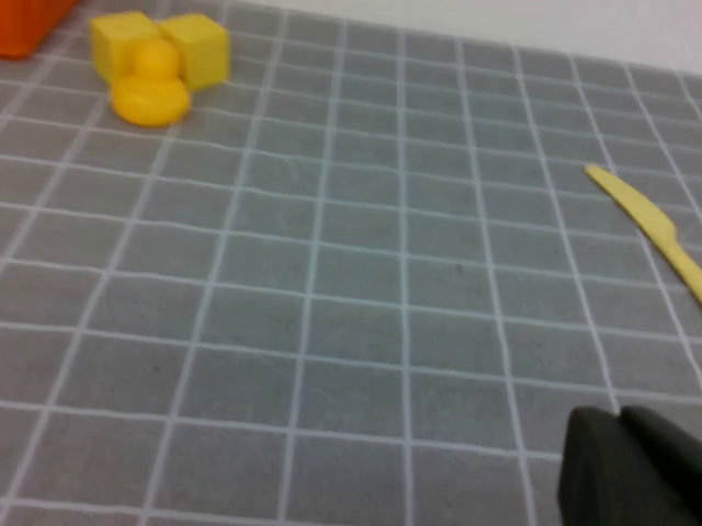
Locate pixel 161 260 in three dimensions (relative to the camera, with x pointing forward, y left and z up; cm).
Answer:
(35.8, 9.7, 0.6)

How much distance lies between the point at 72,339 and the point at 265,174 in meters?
0.168

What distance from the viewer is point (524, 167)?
19.34 inches

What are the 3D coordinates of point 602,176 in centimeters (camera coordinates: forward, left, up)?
(49.9, -19.6, 7.1)

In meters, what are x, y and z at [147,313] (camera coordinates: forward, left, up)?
(0.331, 0.097, -0.022)

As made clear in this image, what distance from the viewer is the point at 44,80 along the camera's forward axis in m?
0.460

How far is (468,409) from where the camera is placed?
12.91 inches

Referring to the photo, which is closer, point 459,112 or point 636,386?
point 636,386

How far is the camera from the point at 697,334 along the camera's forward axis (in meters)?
0.399

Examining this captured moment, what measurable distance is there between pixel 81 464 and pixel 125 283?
10.2 centimetres

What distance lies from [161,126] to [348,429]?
0.821 feet

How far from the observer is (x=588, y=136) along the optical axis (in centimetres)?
54.1

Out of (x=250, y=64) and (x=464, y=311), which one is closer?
(x=464, y=311)

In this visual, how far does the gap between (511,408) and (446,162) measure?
0.204 m

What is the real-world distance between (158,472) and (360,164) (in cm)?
25.4

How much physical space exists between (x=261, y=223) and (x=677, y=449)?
1.041 feet

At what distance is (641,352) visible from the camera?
1.241ft

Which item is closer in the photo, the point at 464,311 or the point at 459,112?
the point at 464,311

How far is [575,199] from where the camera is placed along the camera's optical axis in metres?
0.474

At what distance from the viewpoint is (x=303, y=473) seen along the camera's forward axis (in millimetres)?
287

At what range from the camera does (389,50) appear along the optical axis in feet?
1.894
